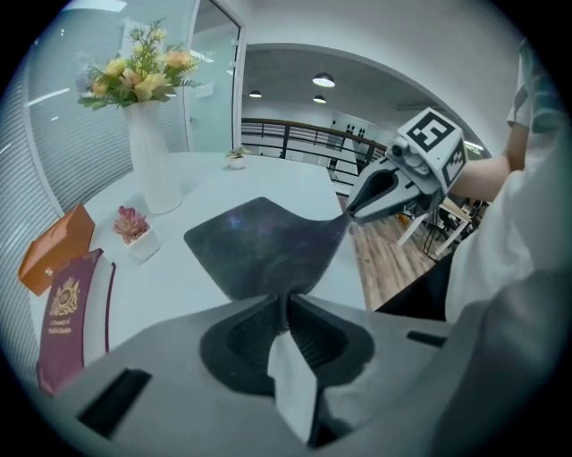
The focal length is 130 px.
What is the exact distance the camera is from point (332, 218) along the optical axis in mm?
312

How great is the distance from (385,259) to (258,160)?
1.476 m

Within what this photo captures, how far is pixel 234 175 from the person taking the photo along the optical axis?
1.437ft

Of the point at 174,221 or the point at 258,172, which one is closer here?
the point at 174,221

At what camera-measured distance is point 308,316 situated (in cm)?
7.9

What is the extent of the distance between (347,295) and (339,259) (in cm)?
6.5

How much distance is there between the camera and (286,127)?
1778mm

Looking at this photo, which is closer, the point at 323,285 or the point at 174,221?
the point at 323,285

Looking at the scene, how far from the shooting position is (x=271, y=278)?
177 mm

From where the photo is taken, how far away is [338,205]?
0.359 metres

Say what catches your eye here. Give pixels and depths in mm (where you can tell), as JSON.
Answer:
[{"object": "desk mat", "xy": [260, 246], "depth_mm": 221}, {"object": "flowers", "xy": [138, 71]}]

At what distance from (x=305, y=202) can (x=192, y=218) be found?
27.3 cm

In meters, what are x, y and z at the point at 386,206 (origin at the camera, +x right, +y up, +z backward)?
(0.137, 0.029, -0.154)

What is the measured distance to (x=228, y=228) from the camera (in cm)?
24.4

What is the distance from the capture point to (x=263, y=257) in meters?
0.206

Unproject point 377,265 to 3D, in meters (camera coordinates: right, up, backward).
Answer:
(0.907, -0.361, -1.133)

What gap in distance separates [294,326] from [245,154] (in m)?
0.542

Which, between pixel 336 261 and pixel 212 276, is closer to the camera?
pixel 212 276
